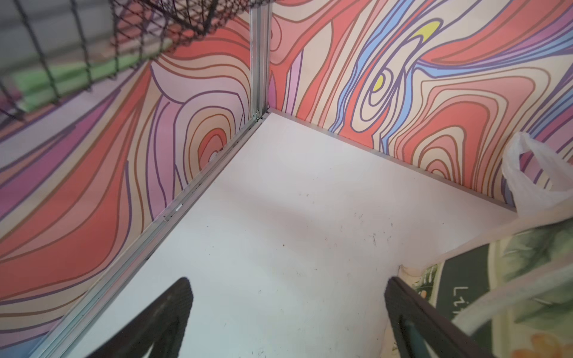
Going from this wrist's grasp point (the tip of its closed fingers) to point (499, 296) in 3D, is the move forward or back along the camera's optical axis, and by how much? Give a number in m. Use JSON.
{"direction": "forward", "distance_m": 0.057}

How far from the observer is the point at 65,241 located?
243mm

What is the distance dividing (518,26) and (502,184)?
0.302 m

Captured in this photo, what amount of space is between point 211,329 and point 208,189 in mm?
202

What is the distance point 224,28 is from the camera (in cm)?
35.1

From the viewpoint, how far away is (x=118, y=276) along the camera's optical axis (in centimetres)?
29.1

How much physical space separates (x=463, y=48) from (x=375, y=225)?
1.049 ft

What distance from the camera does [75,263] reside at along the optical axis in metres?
0.266

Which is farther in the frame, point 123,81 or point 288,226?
point 288,226

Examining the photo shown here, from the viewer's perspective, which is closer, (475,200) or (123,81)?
(123,81)

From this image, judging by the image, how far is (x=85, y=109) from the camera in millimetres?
213

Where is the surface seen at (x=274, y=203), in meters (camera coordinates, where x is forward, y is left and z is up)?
(0.367, 0.026, -0.048)

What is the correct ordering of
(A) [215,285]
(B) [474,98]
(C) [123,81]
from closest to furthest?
(C) [123,81]
(A) [215,285]
(B) [474,98]

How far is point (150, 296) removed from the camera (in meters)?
0.262

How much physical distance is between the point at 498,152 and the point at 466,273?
0.346 m

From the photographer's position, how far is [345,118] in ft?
1.643

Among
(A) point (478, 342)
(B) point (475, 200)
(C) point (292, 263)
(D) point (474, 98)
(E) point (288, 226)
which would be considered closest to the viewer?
(A) point (478, 342)

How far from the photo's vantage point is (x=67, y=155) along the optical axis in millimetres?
214

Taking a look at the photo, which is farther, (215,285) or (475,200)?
(475,200)

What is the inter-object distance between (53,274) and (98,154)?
149 millimetres

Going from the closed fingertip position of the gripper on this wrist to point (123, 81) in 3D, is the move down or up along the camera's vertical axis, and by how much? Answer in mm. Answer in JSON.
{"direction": "up", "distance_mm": 156}

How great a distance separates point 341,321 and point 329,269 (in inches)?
2.52

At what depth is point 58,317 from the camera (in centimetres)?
26.9

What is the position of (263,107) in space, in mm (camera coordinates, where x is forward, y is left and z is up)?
(550, 68, 176)

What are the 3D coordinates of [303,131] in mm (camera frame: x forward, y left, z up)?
(499, -38, 104)

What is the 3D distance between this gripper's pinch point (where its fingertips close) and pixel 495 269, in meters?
0.217

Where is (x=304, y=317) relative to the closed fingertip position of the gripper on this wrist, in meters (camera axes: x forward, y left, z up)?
(0.176, -0.023, -0.128)
